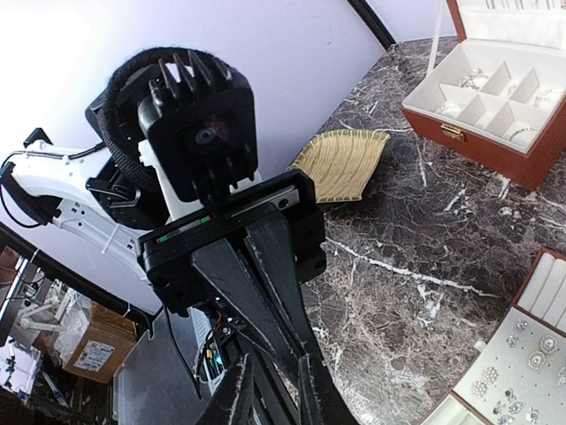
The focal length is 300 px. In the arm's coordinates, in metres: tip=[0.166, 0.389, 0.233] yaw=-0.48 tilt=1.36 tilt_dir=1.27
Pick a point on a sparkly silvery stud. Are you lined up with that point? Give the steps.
Sparkly silvery stud: at (490, 374)
Going straight down, the gripper lands at: (437, 410)
Error right in the picture ≈ 0.053 m
Error up in the picture ≈ 0.012 m
Picture right, in the arm's axes = (cos(yaw), sin(yaw)) = (cos(-0.48), sin(-0.48)) = (0.887, -0.462)
Picture up, in the arm's axes = (-sin(yaw), cos(yaw)) = (0.462, 0.887)
Move = error right * picture right + error up * picture up = 0.053 * (0.887, -0.462) + 0.012 * (0.462, 0.887) = (0.053, -0.014) m
Goal = tip + move = (0.166, 0.389) + (0.053, -0.014) = (0.219, 0.375) m
Distance to move = sqrt(0.053^2 + (-0.014)^2) = 0.055 m
Lined up (within 0.02 m)? 0.055 >= 0.02, so no
